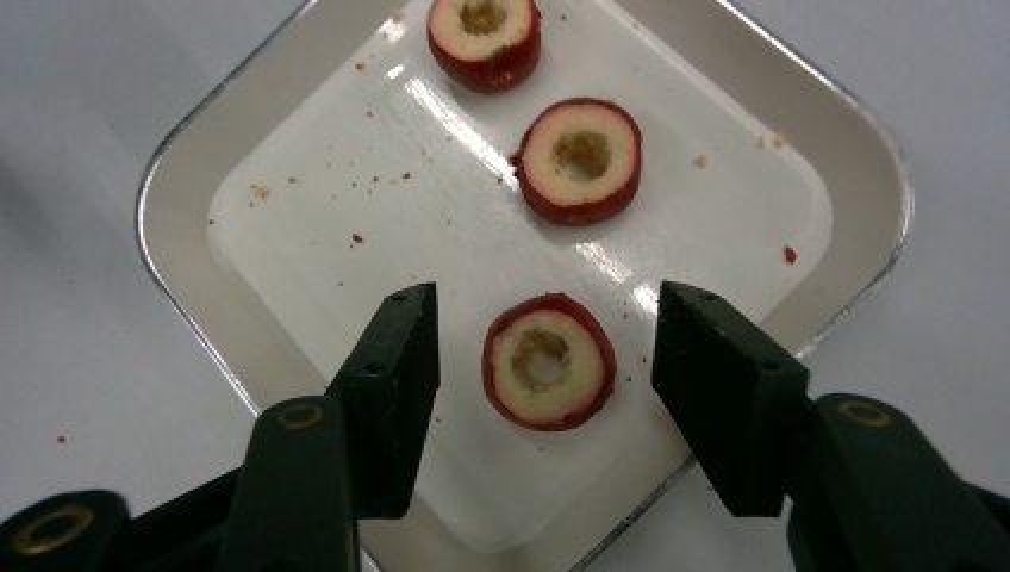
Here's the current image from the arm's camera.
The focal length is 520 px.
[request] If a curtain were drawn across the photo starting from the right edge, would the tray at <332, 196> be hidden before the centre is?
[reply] no
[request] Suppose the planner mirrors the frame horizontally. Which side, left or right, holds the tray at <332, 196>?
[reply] right
